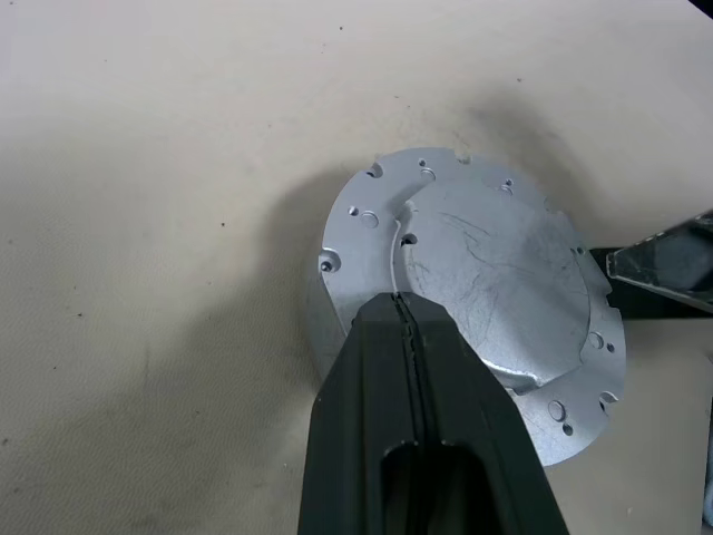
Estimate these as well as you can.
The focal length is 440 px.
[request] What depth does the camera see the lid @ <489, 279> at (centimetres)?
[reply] Roughly 11.7 cm from the viewpoint.
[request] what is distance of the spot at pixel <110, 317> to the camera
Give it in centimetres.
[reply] Roughly 10.9 cm.
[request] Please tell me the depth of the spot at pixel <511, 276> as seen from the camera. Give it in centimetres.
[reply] That's 12.0 cm.
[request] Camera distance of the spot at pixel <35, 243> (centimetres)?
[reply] 11.2 cm.
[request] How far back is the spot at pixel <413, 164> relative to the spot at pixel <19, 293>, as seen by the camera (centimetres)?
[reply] 2.6 cm more distance.
